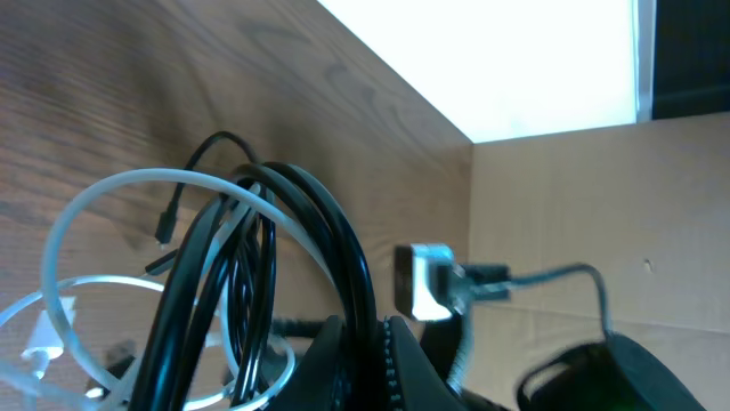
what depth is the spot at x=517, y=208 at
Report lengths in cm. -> Maybe 88.7 cm.
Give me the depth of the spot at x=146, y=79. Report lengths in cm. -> I'd say 32.8 cm.
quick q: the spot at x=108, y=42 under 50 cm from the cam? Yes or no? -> yes
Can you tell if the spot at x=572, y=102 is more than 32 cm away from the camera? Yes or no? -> yes
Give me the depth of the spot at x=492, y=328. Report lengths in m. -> I'd estimate 0.864 m.
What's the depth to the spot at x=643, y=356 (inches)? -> I'd estimate 7.4 in.
